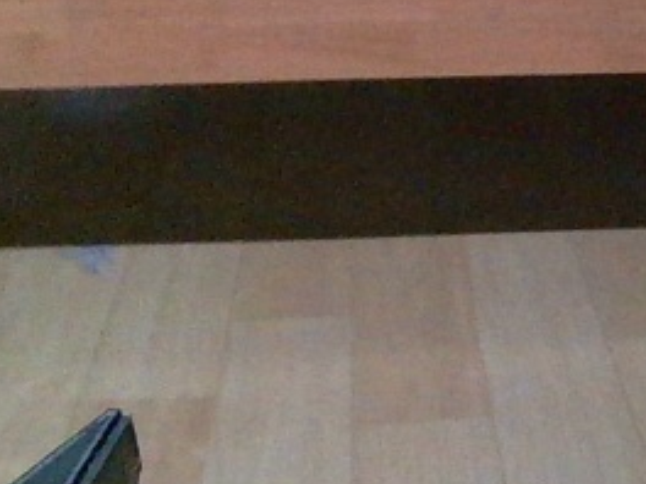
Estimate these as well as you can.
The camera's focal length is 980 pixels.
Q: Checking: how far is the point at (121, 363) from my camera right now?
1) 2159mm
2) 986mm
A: 2) 986mm
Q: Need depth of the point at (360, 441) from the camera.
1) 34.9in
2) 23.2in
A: 1) 34.9in
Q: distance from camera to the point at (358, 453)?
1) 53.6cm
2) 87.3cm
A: 2) 87.3cm
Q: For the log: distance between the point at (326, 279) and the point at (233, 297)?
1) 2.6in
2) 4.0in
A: 2) 4.0in
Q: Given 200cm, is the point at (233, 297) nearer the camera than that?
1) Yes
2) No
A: 1) Yes
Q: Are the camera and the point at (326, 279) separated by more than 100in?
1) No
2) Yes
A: 1) No
